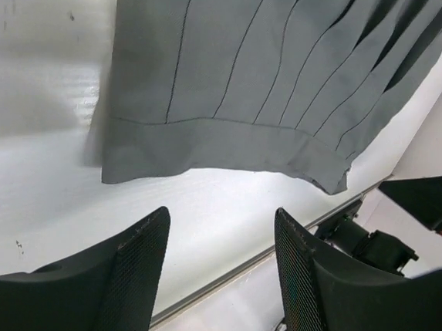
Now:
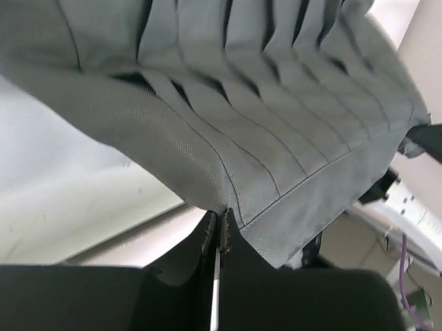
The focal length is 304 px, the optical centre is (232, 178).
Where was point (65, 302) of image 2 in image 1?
on the gripper
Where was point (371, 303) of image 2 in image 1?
on the gripper
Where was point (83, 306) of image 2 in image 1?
on the gripper
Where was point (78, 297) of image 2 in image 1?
on the gripper
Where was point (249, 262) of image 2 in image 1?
on the gripper
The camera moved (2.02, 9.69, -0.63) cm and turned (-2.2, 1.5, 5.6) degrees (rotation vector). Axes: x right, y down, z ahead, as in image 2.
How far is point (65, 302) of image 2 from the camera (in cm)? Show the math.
Match in image 1: it moves with the camera, so can't triangulate
Depth by eye ≈ 3.2 cm
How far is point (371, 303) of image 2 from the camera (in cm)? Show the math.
Match in image 1: it moves with the camera, so can't triangulate
Depth by eye ≈ 3.1 cm
